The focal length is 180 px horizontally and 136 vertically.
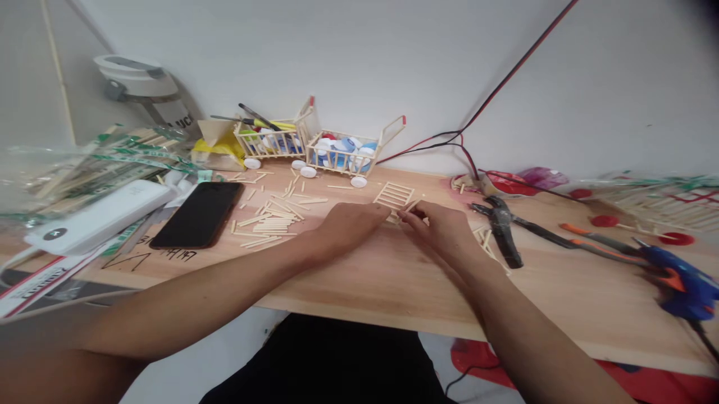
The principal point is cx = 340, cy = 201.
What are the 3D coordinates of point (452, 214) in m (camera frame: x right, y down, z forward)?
(0.146, 0.022, 0.233)

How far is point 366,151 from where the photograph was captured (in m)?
0.337

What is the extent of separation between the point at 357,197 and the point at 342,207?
0.351 feet

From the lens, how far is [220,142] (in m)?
0.338

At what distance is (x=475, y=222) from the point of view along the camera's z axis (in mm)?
345

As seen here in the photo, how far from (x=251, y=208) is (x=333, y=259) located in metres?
0.182

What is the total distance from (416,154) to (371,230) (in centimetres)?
28.7

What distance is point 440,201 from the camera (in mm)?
373

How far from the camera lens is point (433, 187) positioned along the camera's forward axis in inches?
16.04

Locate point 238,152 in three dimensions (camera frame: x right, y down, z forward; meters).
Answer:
(-0.215, -0.139, 0.374)

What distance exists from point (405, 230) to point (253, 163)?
345 mm

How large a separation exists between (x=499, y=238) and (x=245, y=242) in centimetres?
41.8

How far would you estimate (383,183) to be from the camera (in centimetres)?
39.2

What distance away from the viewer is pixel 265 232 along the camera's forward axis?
0.279 meters

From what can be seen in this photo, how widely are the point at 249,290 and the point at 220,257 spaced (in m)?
0.099

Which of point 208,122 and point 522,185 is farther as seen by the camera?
point 522,185

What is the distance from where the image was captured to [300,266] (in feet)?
0.679

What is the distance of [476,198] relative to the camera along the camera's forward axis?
39.2 centimetres

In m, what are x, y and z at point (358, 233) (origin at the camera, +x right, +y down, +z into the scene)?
(0.022, 0.053, 0.231)
